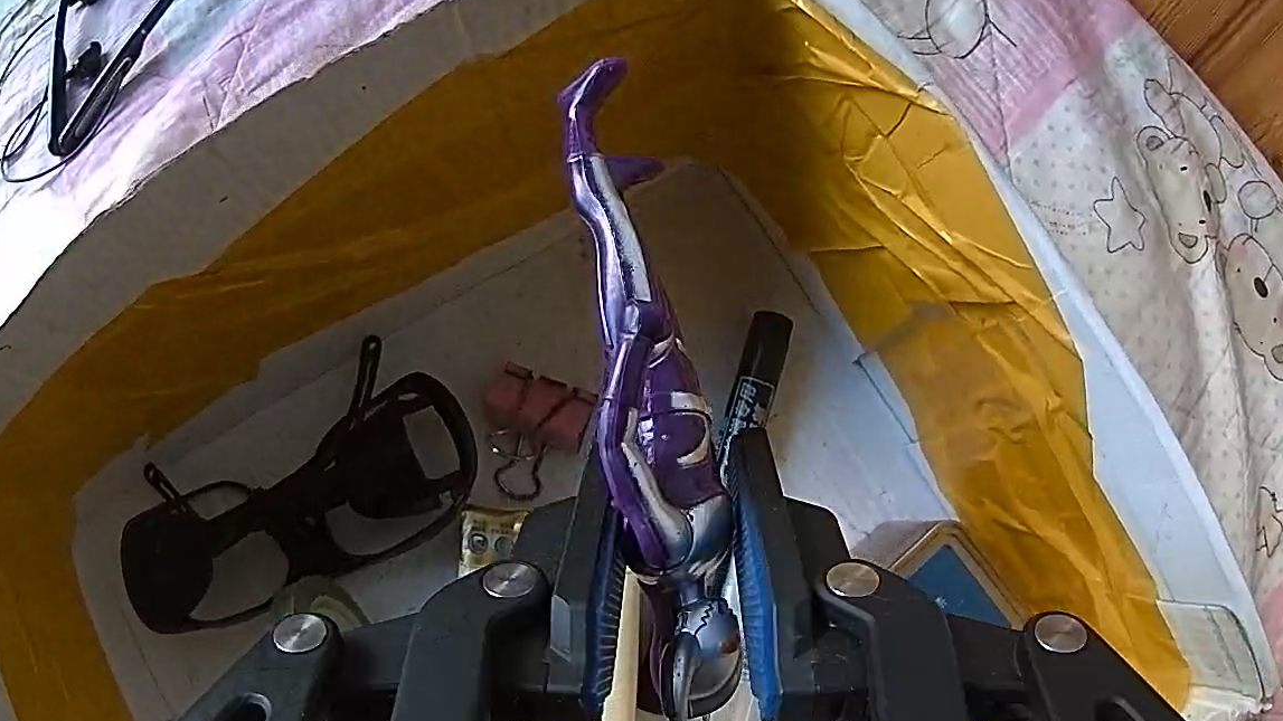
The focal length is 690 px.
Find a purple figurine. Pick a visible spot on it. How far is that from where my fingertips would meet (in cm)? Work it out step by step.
Where the fingertips would meet: pixel (682, 460), depth ≈ 12.9 cm
Purple figurine: pixel (654, 423), depth ≈ 10.5 cm
Forward = object depth - fingertip depth = 10.5 - 12.9 = -2.4 cm
Right of the fingertips ≈ -0.4 cm
Down from the fingertips ≈ -1.3 cm
Distance = sqrt(forward^2 + right^2 + down^2) = sqrt((-2.4)^2 + (-0.4)^2 + (-1.3)^2) = 2.8 cm
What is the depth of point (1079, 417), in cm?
12.7
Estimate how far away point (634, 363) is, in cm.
10.8
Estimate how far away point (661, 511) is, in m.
0.10
